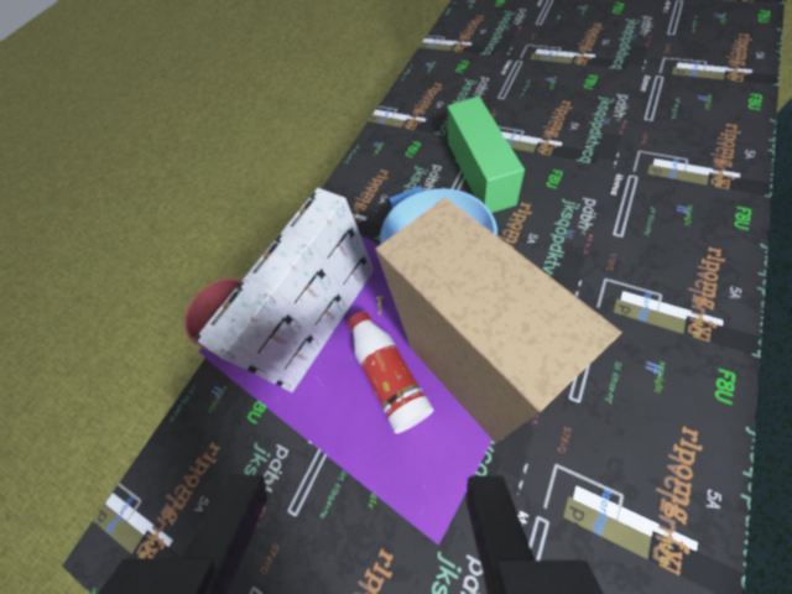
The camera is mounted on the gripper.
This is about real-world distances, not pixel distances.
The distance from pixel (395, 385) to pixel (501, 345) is 20 cm.
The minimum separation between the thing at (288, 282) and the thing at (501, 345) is 11 cm.
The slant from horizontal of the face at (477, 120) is 0 degrees.
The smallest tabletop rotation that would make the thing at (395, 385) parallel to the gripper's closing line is 61 degrees.
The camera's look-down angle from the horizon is 62 degrees.
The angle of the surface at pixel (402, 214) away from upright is 17 degrees.
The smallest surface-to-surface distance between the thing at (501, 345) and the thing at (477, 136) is 18 cm.
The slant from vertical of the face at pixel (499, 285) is 90 degrees.
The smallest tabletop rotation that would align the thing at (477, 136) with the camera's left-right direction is 76 degrees.
